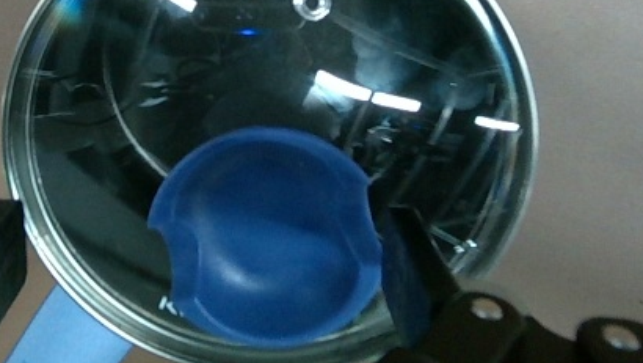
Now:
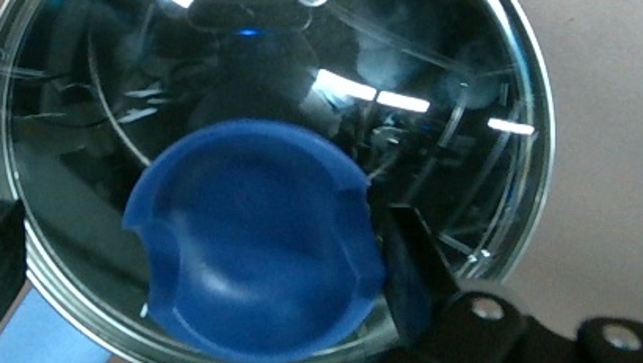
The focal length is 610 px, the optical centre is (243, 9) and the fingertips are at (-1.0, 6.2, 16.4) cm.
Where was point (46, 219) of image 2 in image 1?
[62, 218]
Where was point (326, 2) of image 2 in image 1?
[327, 15]
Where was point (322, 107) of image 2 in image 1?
[321, 109]
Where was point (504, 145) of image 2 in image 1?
[490, 141]
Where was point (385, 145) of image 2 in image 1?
[379, 144]
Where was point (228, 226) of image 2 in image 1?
[244, 225]
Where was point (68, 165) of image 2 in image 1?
[76, 162]
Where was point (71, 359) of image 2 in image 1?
[92, 352]
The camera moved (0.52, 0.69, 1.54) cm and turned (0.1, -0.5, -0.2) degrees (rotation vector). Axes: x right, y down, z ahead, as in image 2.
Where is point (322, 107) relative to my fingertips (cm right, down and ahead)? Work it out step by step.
Same point in image 1: (321, 109)
Lens distortion: small
Without the rotation = (321, 109) rotated by (-0.1, 0.5, 0.2) degrees = (326, 110)
Disparity in x = 326 - 322 = 4 px, too small to triangulate
Estimated depth ~ 22.8 cm
Right of the camera = (x - centre x) * depth / focal length = (322 - 243) * 22.8 / 610 = 3.0 cm
Down from the camera = (y - centre y) * depth / focal length = (107 - 9) * 22.8 / 610 = 3.7 cm
Offset = (right, down, depth) - fingertips = (3.0, 3.7, 22.8) - (-1.0, 6.2, 16.4) = (4.0, -2.5, 6.4) cm
Is that point where the fingertips would close? no
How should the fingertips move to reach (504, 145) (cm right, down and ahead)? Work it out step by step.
Same point in image 1: (490, 141)
Lens distortion: small
Without the rotation = (490, 141) rotated by (-0.1, 0.5, 0.2) degrees = (496, 143)
Disparity in x = 496 - 504 = -8 px, too small to triangulate
Estimated depth ~ 19.7 cm
Right of the camera = (x - centre x) * depth / focal length = (504 - 243) * 19.7 / 610 = 8.4 cm
Down from the camera = (y - centre y) * depth / focal length = (145 - 9) * 19.7 / 610 = 4.4 cm
Offset = (right, down, depth) - fingertips = (8.4, 4.4, 19.7) - (-1.0, 6.2, 16.4) = (9.4, -1.8, 3.3) cm
Is that point where the fingertips would close? no
